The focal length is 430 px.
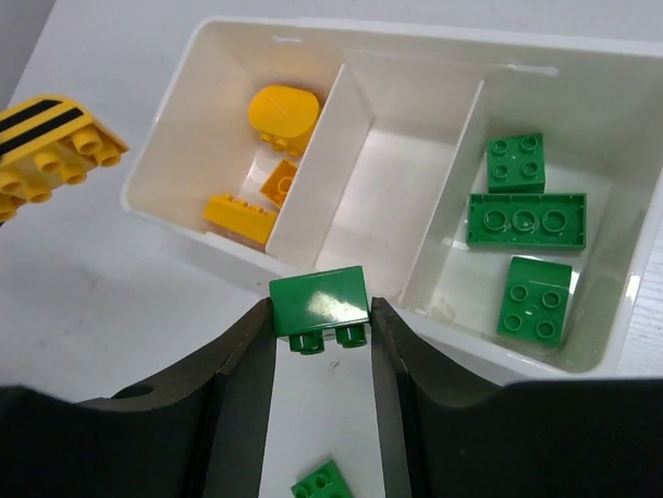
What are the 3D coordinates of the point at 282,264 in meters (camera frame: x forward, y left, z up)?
(0.214, 0.024, -0.008)

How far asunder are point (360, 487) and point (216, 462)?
22.2 cm

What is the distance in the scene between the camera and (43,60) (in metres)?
0.544

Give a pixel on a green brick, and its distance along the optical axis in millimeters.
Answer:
[320,299], 137 millimeters

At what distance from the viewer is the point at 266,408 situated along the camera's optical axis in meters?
0.120

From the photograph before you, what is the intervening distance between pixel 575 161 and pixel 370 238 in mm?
133

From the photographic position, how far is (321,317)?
0.135m

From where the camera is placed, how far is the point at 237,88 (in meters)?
0.326

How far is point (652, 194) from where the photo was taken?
6.12 inches

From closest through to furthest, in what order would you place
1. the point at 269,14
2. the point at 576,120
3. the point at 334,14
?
the point at 576,120, the point at 334,14, the point at 269,14

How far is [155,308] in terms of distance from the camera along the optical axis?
0.366 metres

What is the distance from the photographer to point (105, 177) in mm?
436

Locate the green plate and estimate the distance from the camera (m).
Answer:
[327,492], 0.259 m

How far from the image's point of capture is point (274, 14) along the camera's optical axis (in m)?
0.394

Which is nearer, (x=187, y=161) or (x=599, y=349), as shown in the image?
(x=599, y=349)

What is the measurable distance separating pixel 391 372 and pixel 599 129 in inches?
8.08

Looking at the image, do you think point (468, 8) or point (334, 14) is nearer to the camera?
point (468, 8)

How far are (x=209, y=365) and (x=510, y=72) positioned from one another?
0.654 feet

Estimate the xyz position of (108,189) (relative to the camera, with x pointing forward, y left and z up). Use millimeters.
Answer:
(430, 222, 59)
